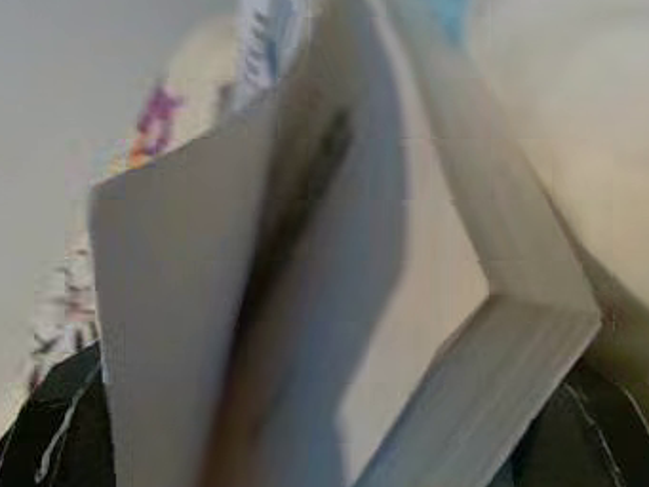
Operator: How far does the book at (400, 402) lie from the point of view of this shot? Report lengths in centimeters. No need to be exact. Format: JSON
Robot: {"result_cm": 9}
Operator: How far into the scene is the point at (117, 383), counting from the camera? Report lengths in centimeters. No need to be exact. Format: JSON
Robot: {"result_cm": 9}
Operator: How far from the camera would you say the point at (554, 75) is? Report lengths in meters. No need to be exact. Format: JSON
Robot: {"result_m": 0.11}
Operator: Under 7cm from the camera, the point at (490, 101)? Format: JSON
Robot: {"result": false}
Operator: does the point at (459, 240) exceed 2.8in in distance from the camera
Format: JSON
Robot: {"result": true}
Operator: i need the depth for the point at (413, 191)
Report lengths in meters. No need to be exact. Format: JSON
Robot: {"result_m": 0.11}
